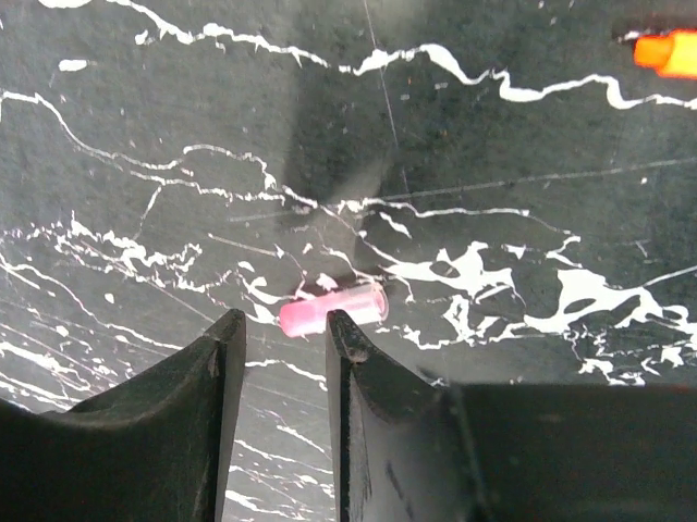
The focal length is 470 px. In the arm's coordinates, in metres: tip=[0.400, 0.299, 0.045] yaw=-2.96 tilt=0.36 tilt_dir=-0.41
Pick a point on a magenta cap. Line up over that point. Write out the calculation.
Magenta cap: pixel (363, 299)
Spot straight below the gripper: (307, 270)
Offset right in the image ≈ 0.022 m
Offset up in the image ≈ -0.003 m
Image right, in the arm's axes = (cos(yaw), sin(yaw)) = (cos(-2.96), sin(-2.96)) = (-0.984, -0.181)
Image up, in the arm's axes = (-sin(yaw), cos(yaw)) = (0.181, -0.984)
Move = offset right × image right + offset up × image up = 0.022 × (-0.984, -0.181) + (-0.003) × (0.181, -0.984) = (-0.022, -0.001) m
Target = tip + move = (0.400, 0.299) + (-0.022, -0.001) = (0.378, 0.298) m
Length of the move = √((-0.022)² + (-0.001)²) = 0.022 m
Lined up to begin with (within 0.02 m)? 0.022 ≥ 0.02, so no
